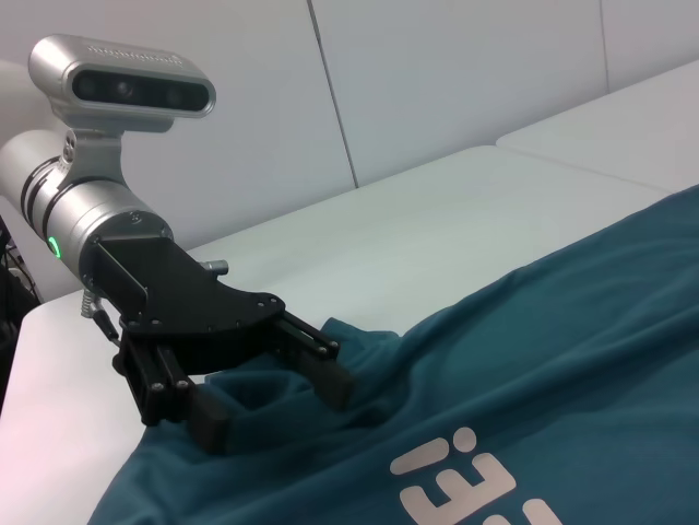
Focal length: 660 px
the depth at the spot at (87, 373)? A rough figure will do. 22 inches.
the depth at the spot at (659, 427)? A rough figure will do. 13 inches.
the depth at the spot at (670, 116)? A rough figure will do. 30 inches.
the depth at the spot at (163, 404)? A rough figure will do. 11 inches.
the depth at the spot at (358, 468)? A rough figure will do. 14 inches.
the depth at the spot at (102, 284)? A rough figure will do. 15 inches.
